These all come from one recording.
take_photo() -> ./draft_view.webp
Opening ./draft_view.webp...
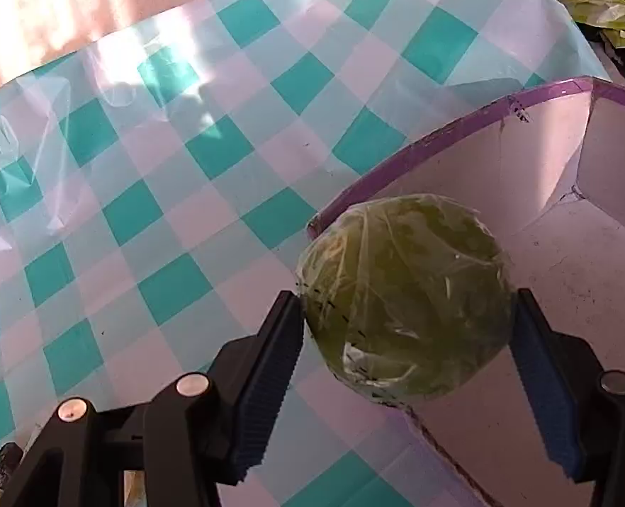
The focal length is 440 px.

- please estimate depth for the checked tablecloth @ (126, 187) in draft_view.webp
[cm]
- ~42.4 cm
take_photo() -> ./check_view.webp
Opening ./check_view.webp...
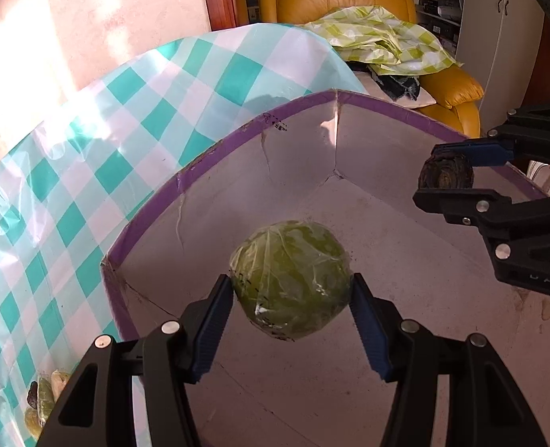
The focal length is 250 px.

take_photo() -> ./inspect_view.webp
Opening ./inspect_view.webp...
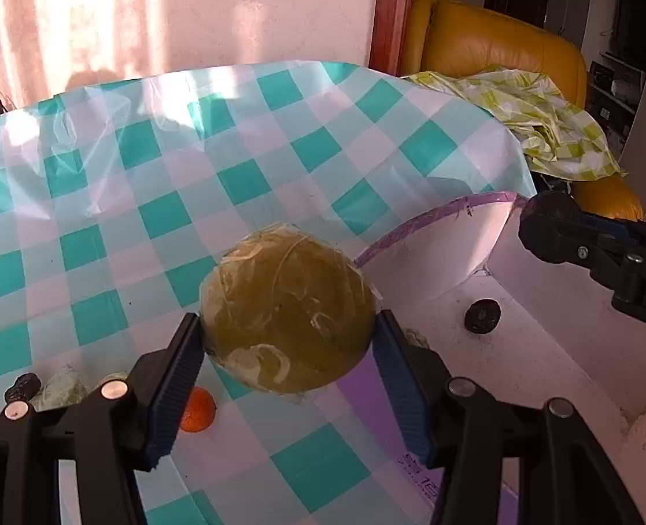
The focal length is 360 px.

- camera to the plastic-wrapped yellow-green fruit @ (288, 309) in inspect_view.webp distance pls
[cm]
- ~10.3 cm
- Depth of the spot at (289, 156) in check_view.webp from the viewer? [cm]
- ~22.7 cm
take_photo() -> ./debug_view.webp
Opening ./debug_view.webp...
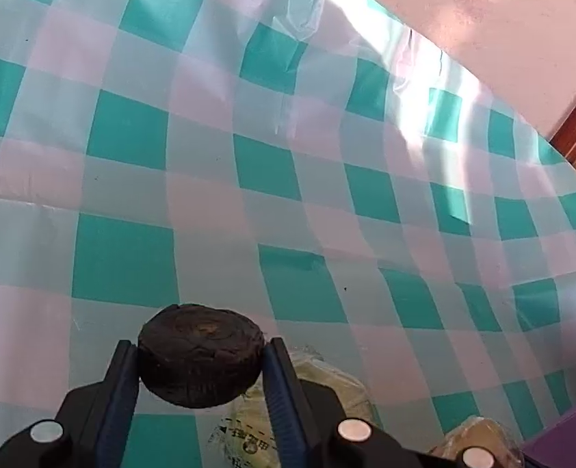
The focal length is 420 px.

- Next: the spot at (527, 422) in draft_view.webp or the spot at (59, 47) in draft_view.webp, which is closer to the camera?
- the spot at (527, 422) in draft_view.webp
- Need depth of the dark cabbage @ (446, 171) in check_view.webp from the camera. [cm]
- ~11.9 cm
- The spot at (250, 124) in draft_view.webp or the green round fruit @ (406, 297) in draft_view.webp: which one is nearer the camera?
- the green round fruit @ (406, 297) in draft_view.webp
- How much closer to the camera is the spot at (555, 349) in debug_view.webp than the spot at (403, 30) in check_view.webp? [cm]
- 31.1 cm
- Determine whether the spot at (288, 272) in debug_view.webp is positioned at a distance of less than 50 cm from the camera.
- yes
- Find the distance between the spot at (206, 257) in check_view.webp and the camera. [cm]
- ~20.8 cm
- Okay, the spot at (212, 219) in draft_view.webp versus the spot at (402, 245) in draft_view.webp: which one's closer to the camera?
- the spot at (402, 245) in draft_view.webp
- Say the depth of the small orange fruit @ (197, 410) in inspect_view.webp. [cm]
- ~22.7 cm
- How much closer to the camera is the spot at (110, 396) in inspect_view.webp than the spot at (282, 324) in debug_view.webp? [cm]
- 16.8 cm
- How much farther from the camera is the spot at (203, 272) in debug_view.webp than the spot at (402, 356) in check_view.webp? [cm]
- 17.1 cm
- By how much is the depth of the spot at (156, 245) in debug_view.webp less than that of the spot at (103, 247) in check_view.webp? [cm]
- 4.1 cm
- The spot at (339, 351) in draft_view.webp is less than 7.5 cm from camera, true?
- no
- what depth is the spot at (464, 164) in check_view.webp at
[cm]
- ~11.3 cm
